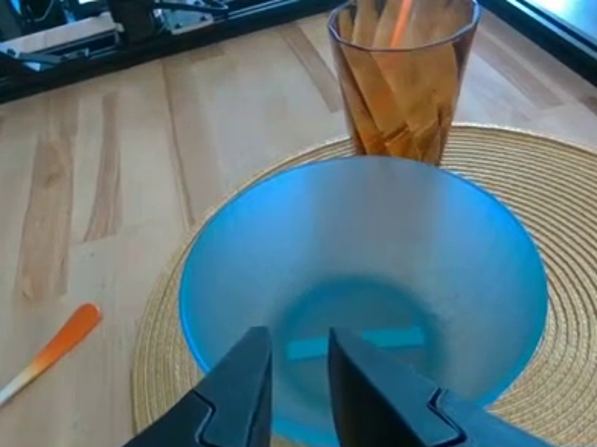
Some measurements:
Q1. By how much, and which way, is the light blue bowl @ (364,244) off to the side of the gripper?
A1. 53 millimeters right

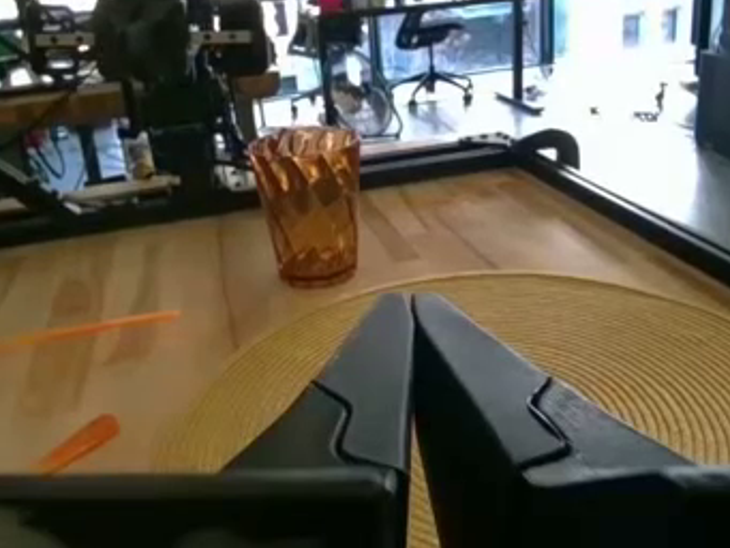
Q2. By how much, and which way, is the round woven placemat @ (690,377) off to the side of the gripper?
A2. 181 millimeters right

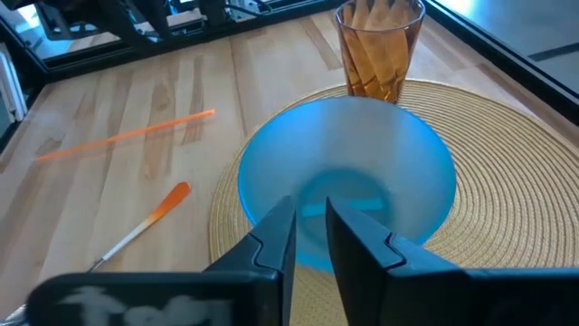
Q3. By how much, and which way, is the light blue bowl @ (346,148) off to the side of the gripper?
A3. 51 millimeters right

